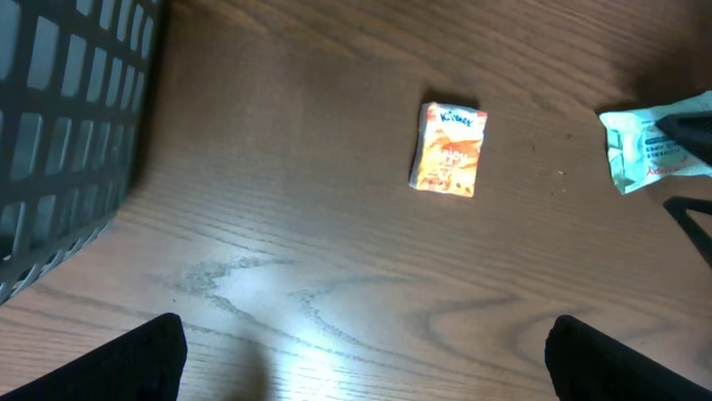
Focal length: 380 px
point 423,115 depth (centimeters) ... 33.5
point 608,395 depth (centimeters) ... 7.4
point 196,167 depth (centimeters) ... 31.4
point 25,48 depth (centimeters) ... 13.7
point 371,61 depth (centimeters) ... 32.3
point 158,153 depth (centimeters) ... 30.9
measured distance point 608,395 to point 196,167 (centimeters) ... 30.7
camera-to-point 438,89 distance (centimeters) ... 33.4
